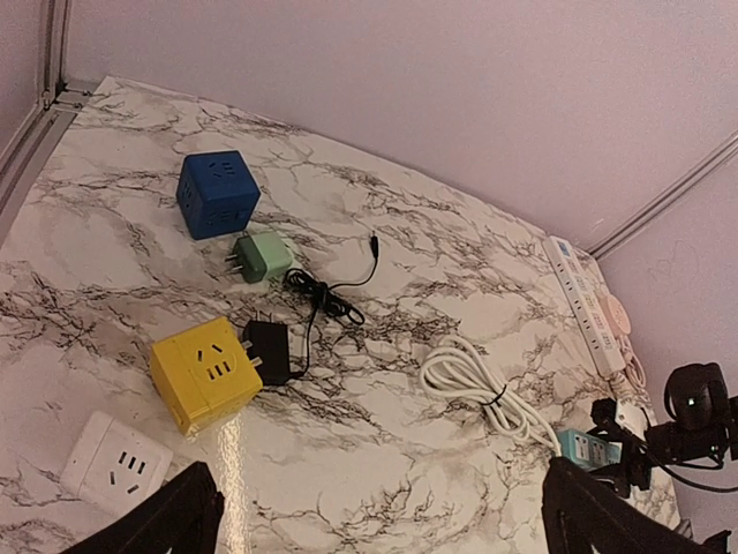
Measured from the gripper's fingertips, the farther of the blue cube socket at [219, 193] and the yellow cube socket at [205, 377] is the blue cube socket.
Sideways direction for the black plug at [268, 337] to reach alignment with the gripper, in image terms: right.
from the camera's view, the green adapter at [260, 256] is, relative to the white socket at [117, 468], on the right.
